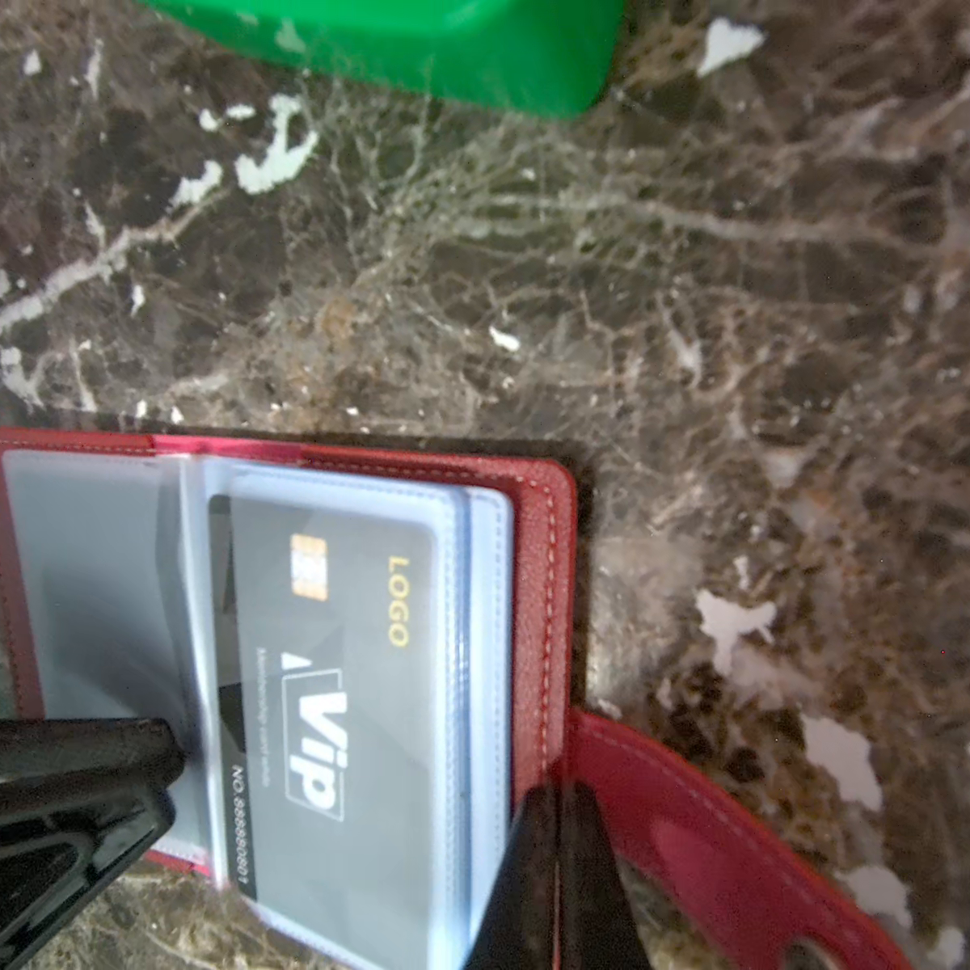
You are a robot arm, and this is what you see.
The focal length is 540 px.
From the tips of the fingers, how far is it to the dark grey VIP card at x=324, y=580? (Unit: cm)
5.6
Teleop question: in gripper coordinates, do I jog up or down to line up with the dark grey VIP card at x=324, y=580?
up
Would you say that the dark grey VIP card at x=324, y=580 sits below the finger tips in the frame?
no
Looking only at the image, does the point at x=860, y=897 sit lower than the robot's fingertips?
yes
